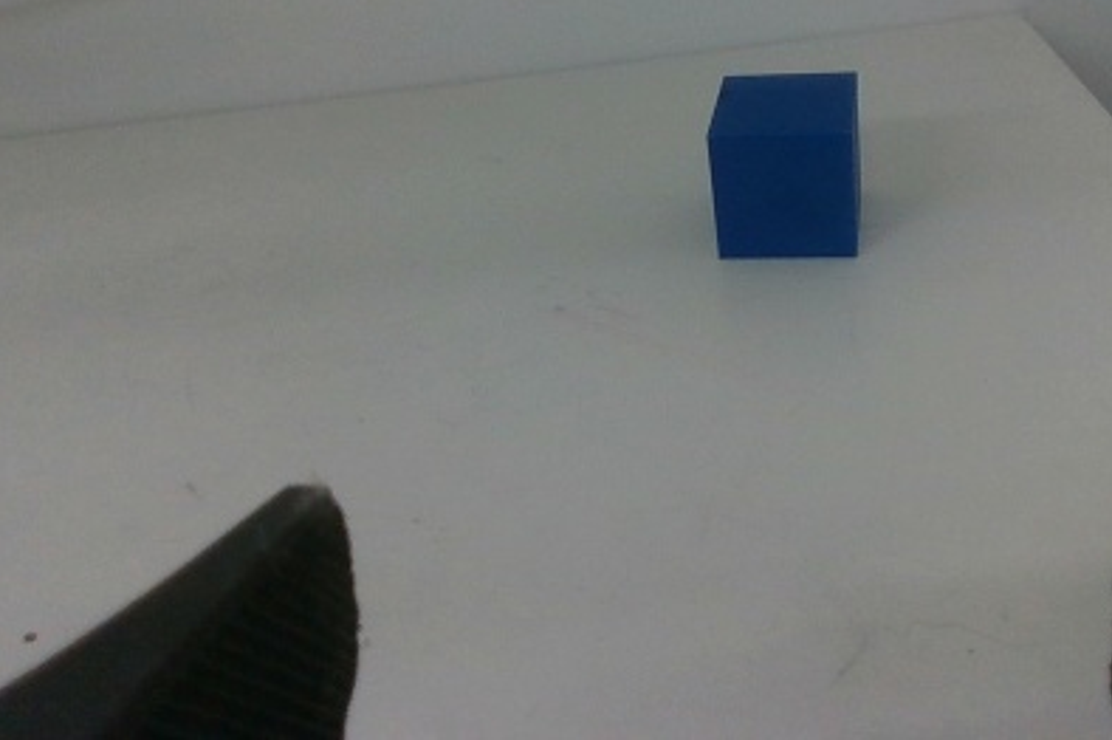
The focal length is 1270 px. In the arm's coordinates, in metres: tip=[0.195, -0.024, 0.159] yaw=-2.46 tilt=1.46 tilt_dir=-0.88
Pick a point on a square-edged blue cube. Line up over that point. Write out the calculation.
Square-edged blue cube: at (786, 165)
Spot straight below the gripper: below the picture
Error right in the picture: about 0.024 m
Error up in the picture: about 0.305 m
Picture right, in the arm's axes = (cos(yaw), sin(yaw)) = (cos(-2.46), sin(-2.46)) = (-0.777, -0.630)
Picture up, in the arm's axes = (-sin(yaw), cos(yaw)) = (0.630, -0.777)
Move = error right * picture right + error up * picture up = 0.024 * (-0.777, -0.630) + 0.305 * (0.630, -0.777) = (0.174, -0.252) m
New position = tip + move = (0.195, -0.024) + (0.174, -0.252) = (0.369, -0.276) m
Length of the move = sqrt(0.174^2 + (-0.252)^2) = 0.306 m
Already lined up (within 0.02 m)? 0.306 >= 0.02, so no
